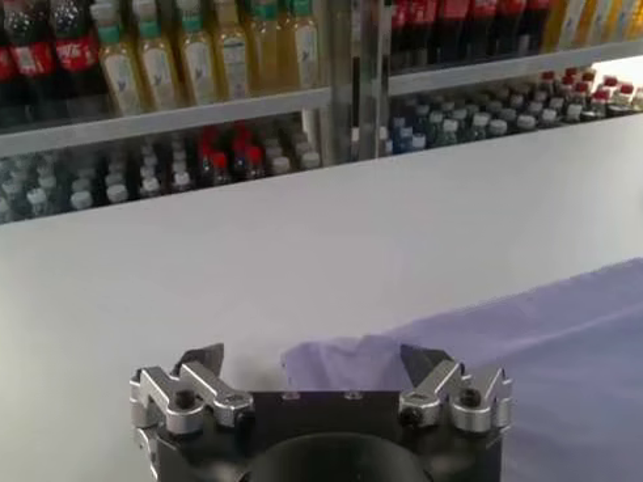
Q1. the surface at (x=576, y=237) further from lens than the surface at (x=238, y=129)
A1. nope

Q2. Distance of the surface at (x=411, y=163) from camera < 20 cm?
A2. nope

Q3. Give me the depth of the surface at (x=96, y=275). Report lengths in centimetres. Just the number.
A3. 28.7

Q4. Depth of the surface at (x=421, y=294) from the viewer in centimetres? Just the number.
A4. 26.9

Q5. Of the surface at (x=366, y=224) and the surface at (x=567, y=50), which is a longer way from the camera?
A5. surface at (x=567, y=50)

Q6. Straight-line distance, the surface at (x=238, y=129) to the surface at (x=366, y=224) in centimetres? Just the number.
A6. 79.7

